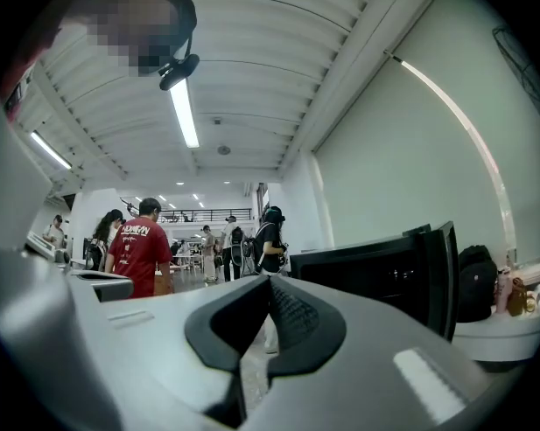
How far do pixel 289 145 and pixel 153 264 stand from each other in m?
2.679

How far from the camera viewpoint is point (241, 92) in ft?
4.157

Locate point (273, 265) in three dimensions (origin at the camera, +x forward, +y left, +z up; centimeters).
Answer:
(130.1, -3.6, -51.0)

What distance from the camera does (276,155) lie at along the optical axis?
2609 millimetres

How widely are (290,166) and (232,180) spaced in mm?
1304

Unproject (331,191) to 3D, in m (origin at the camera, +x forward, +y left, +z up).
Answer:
(1.769, -0.878, 0.336)

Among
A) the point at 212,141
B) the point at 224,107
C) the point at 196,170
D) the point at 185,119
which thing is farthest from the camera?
the point at 196,170

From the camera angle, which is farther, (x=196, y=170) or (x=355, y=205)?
(x=196, y=170)

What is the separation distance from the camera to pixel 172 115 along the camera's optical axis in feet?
4.273

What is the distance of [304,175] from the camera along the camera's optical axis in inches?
83.07

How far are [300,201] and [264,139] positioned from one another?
50.89 inches

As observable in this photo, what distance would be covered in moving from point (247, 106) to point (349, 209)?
6.339 feet

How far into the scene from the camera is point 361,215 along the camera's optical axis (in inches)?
51.50

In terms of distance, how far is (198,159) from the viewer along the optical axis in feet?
7.748

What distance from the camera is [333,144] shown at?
5.358 ft

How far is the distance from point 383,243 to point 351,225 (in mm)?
1382

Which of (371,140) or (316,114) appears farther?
(316,114)

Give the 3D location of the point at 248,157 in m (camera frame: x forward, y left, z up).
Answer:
(2.596, 0.440, 1.210)

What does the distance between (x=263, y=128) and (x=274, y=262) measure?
200.2 centimetres

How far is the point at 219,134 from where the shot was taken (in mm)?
1878

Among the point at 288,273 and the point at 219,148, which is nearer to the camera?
the point at 288,273

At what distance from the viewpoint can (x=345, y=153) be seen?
144.7 centimetres

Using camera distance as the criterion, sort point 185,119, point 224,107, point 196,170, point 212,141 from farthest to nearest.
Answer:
point 196,170
point 212,141
point 224,107
point 185,119
